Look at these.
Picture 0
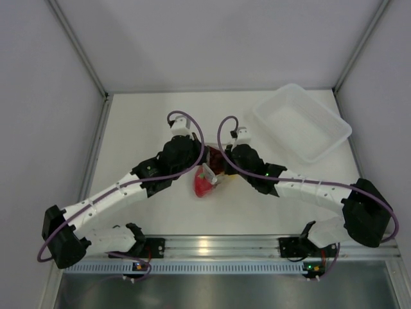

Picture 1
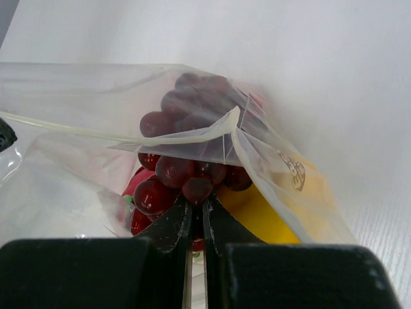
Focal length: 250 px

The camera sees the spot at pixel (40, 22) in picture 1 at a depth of 45.7 cm.
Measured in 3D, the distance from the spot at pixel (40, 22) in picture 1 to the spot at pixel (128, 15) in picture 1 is 20.0 cm.
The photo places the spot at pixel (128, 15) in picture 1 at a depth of 38.5 cm.
